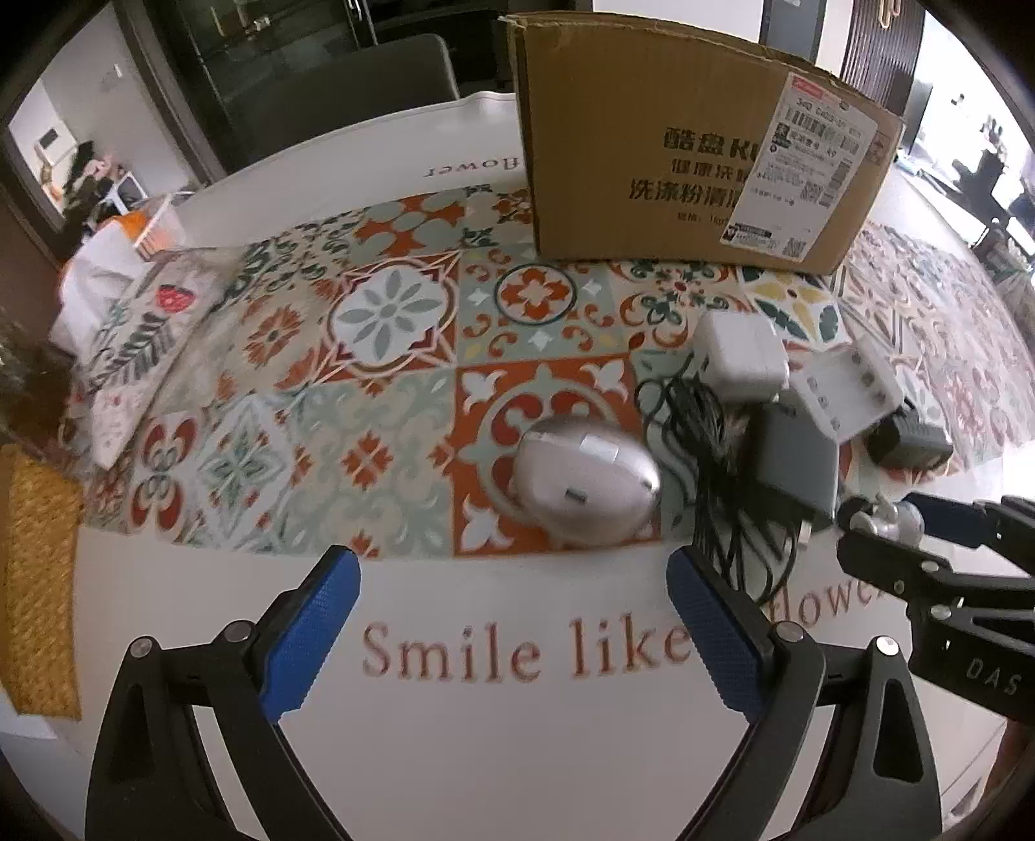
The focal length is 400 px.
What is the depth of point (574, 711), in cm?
13.9
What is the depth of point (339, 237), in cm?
28.1
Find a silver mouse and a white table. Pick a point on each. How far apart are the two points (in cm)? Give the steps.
Silver mouse: pixel (585, 482), depth ≈ 15.0 cm
White table: pixel (491, 744), depth ≈ 13.6 cm
Gap across the image ≈ 12.2 cm
Depth gap = 15.0 − 13.6 = 1.4 cm
Distance = √(gap across the image² + depth gap²) = √(12.2² + 1.4²) = 12.3 cm
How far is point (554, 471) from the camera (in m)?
0.154
